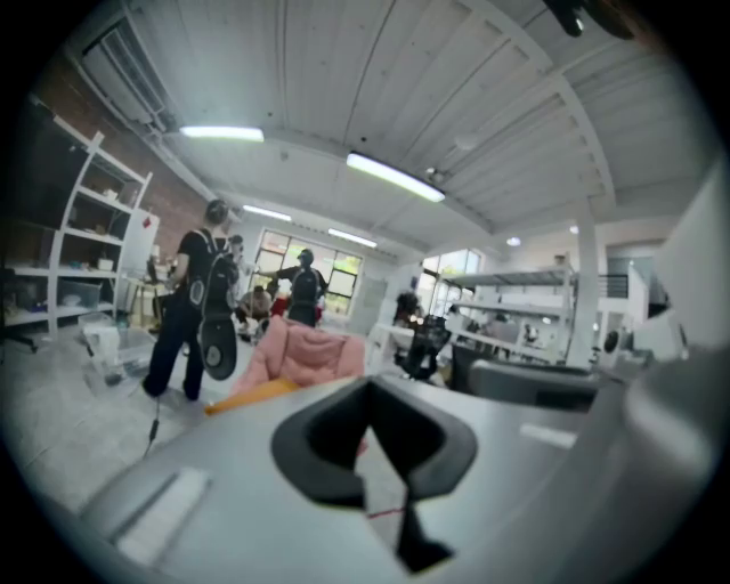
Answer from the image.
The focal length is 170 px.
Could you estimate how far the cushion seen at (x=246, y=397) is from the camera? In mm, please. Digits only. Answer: 506
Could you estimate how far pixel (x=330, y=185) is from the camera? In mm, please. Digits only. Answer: 2627
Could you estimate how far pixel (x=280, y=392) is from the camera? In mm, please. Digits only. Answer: 649
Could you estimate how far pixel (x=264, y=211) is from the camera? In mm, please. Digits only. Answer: 3378
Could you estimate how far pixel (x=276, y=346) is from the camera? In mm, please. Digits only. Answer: 906
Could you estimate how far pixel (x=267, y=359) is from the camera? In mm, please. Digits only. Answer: 826
